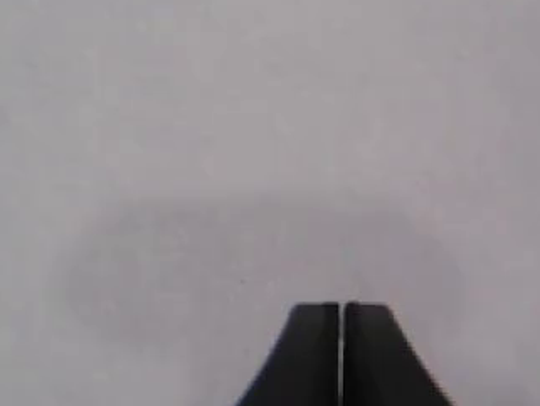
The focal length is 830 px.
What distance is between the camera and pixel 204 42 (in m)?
0.209

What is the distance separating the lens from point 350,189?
0.196 m

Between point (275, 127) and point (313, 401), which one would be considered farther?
point (275, 127)

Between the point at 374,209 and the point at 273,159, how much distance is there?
27 mm

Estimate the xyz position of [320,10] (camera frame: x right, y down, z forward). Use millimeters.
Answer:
(13, -51, 218)

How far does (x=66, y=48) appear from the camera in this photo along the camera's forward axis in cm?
20.4

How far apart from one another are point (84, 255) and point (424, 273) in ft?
0.246

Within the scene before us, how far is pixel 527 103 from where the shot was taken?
212 mm

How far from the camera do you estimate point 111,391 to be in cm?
17.2

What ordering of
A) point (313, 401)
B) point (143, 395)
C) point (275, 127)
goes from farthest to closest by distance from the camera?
point (275, 127)
point (143, 395)
point (313, 401)

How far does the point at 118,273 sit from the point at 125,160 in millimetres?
27

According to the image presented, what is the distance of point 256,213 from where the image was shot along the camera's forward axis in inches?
7.52

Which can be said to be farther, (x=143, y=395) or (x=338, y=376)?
(x=143, y=395)

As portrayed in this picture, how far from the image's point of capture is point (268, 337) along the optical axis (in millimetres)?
180

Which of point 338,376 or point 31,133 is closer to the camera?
point 338,376

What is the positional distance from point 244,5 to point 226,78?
0.077ft

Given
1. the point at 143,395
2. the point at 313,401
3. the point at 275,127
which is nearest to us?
the point at 313,401

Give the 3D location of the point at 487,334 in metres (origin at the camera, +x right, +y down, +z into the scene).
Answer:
(0.048, 0.029, 0.185)

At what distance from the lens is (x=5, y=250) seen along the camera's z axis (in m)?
0.181

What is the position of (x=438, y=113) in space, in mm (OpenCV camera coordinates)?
(43, -23, 208)

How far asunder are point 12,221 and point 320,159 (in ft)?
0.229

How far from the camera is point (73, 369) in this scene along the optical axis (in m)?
0.173

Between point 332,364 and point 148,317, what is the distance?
0.285 feet
